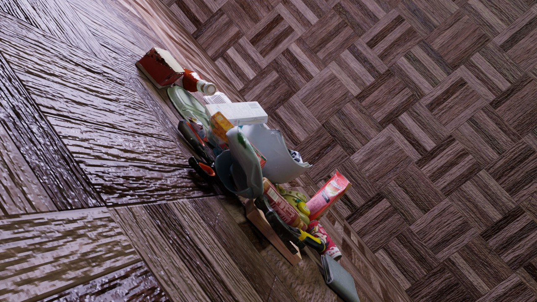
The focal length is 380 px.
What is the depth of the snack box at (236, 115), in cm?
105.9
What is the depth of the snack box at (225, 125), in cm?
86.4
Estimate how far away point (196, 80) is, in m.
1.06
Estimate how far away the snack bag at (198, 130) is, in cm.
88.6
